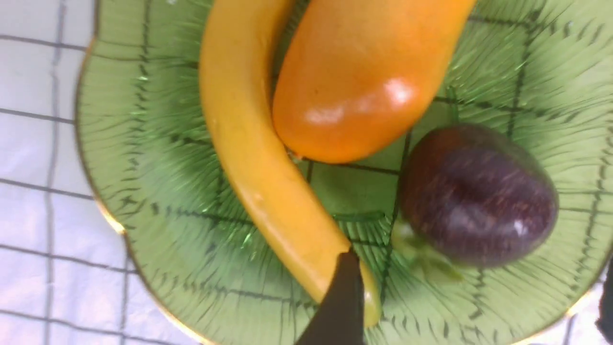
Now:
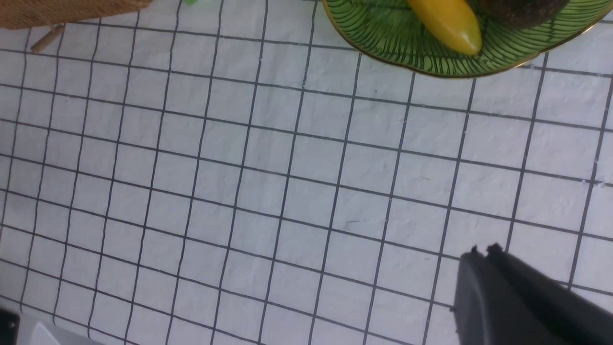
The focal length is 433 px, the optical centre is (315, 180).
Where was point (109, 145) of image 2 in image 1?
out of view
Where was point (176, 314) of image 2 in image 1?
out of view
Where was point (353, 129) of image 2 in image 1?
out of view
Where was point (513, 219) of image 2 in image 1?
out of view
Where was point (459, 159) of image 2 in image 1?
out of view
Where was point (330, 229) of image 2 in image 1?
out of view
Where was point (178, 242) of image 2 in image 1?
out of view
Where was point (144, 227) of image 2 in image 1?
out of view
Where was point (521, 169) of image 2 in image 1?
out of view
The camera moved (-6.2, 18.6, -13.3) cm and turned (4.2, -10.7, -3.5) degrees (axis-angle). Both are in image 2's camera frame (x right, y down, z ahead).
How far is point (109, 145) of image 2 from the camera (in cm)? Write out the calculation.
In image 1: out of view, so can't triangulate
Depth by eye ~ 45.6 cm
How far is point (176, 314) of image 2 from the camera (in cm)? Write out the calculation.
In image 1: out of view, so can't triangulate
Depth by eye ~ 43.9 cm
